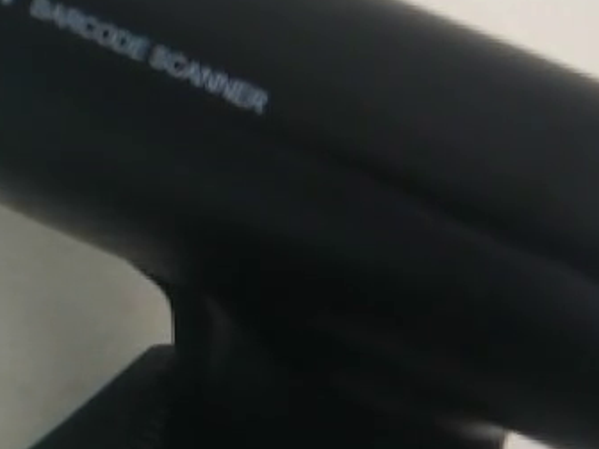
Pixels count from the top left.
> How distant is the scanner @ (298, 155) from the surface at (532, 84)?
Approximately 26 millimetres
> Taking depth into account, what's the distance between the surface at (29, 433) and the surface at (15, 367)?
Approximately 13 millimetres
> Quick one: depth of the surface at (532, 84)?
Approximately 92 millimetres
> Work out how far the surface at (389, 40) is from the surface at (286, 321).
Approximately 33 millimetres
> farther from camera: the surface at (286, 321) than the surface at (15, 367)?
No
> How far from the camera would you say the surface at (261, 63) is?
Approximately 93 millimetres
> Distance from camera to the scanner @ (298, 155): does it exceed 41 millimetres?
Yes
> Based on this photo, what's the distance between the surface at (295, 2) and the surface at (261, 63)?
Approximately 9 millimetres
